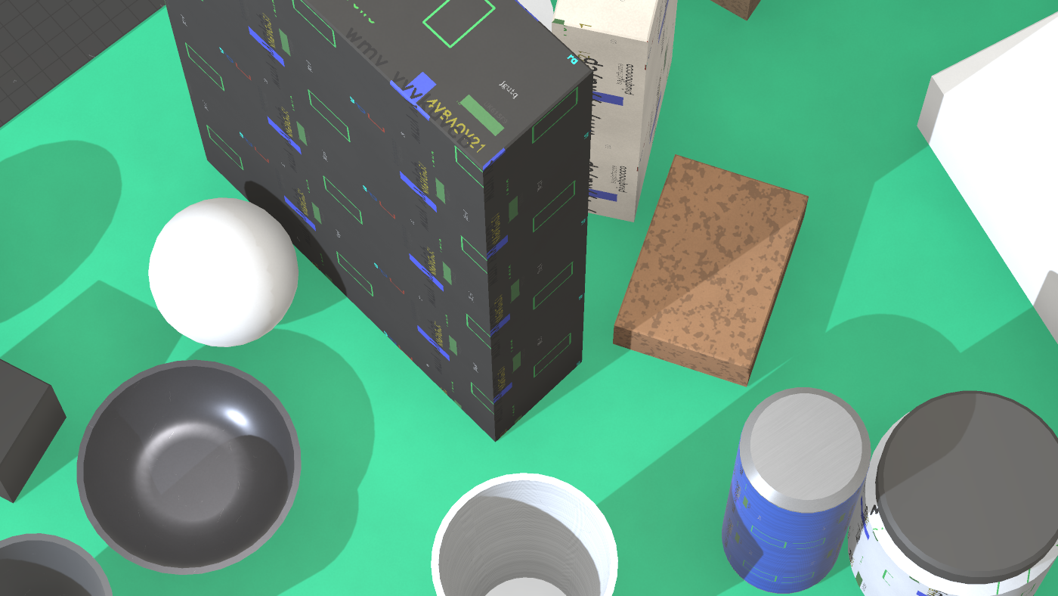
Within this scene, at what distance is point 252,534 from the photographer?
4.271ft

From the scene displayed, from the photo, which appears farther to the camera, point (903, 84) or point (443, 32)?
point (903, 84)

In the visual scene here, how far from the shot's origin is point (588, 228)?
4.484 feet

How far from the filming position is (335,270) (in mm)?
1332

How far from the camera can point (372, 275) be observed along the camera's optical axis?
1.283 meters

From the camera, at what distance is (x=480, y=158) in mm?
1039

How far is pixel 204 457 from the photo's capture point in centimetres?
132.4

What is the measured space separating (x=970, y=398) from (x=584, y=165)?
0.214 metres

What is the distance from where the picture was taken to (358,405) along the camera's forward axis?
4.385 feet

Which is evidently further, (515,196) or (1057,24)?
(1057,24)

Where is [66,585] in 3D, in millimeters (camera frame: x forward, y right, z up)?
(1275, -200, -124)

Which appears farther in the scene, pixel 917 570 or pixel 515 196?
pixel 917 570

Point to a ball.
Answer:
(223, 272)

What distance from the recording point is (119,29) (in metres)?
2.204

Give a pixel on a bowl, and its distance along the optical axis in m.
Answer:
(188,467), 1.322 m

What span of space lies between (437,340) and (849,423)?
0.626ft

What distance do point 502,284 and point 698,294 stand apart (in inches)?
7.45

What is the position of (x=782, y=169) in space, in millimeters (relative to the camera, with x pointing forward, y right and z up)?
(1376, 118, 60)

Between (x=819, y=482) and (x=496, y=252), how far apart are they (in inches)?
6.65
